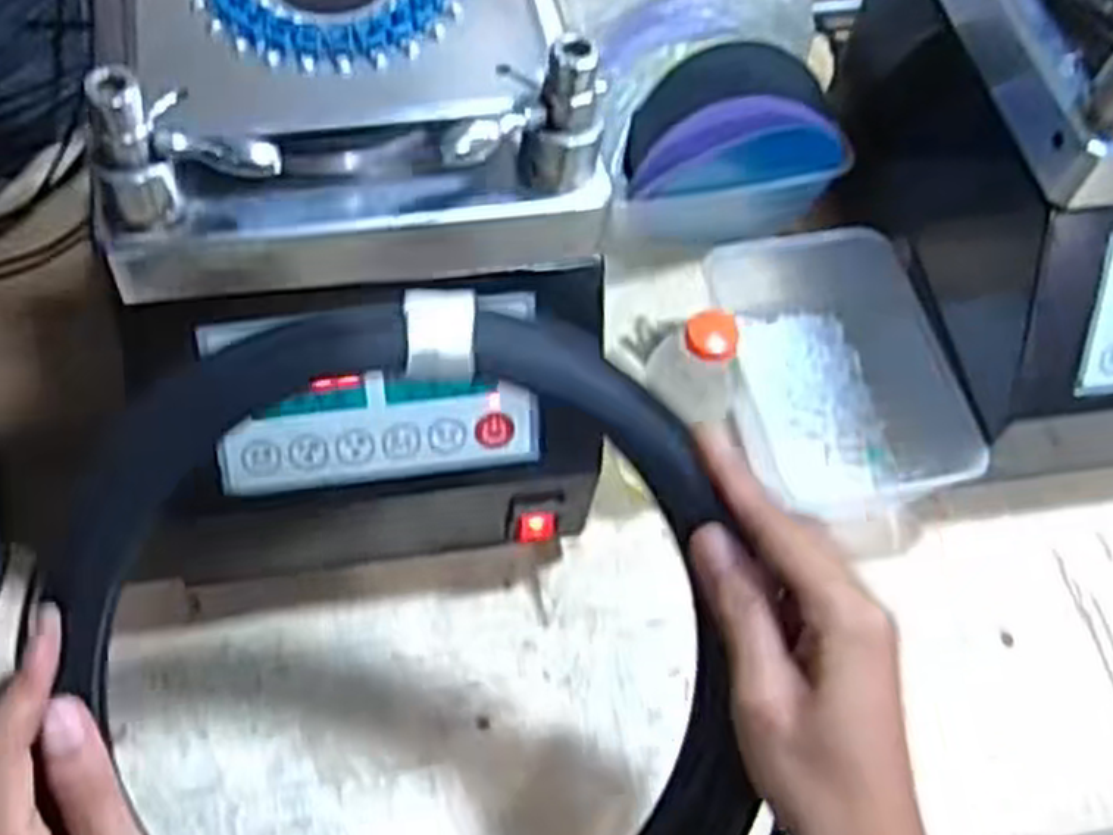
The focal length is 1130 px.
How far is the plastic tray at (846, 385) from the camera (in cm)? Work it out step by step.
Edge pixels: (768, 239), (901, 518)
Real size ≈ 18.6 cm
Size in pixels = √((901 - 768)² + (518 - 239)²) = 309 px
Depth = focal length × real size / size in pixels = 1130 × 18.6 / 309 = 68.0 cm
